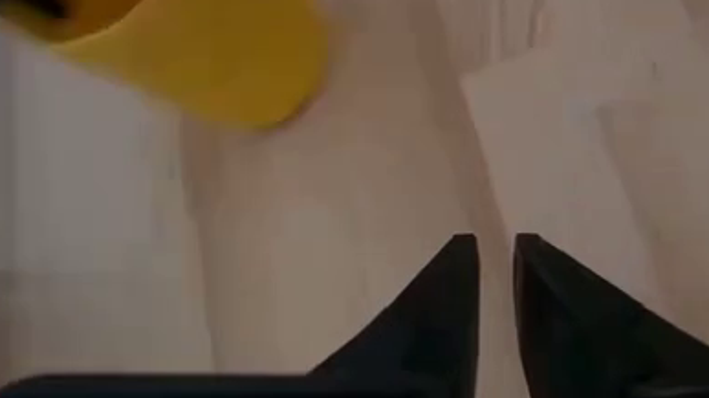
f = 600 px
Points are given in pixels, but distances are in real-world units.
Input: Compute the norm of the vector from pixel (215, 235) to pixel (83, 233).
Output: 0.078 metres
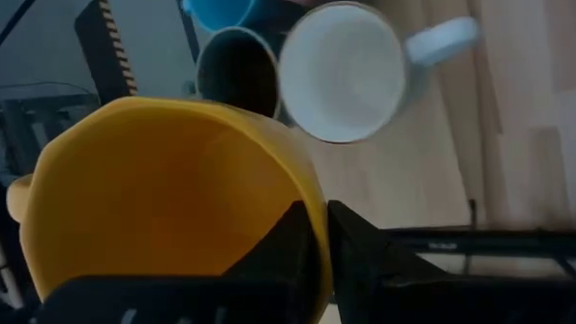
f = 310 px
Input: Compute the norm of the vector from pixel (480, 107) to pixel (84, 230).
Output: 0.334 metres
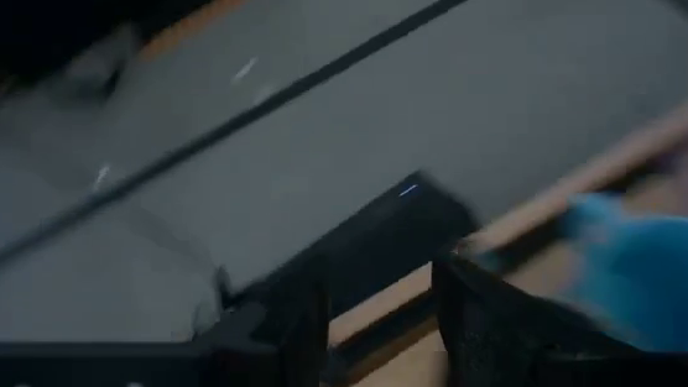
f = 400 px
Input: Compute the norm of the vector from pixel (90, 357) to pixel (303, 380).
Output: 0.045 metres
